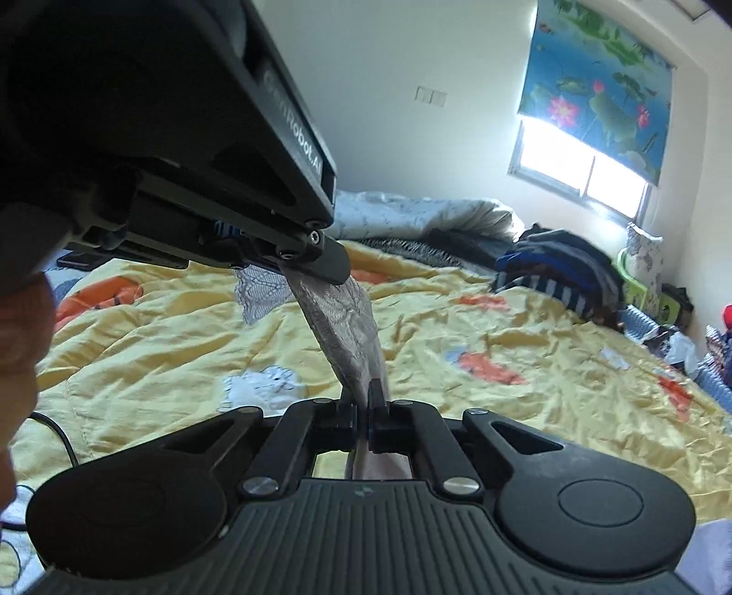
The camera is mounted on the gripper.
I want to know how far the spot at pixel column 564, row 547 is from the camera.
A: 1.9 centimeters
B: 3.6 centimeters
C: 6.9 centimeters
B
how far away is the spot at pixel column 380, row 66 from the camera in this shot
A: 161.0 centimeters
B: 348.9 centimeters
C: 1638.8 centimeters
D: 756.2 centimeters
A
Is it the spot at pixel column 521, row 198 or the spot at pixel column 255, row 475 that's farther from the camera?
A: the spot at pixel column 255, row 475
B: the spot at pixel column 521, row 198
B
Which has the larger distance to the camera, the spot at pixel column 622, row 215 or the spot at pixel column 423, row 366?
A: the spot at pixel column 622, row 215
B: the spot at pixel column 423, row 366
A
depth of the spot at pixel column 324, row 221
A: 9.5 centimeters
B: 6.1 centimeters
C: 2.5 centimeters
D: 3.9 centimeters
A
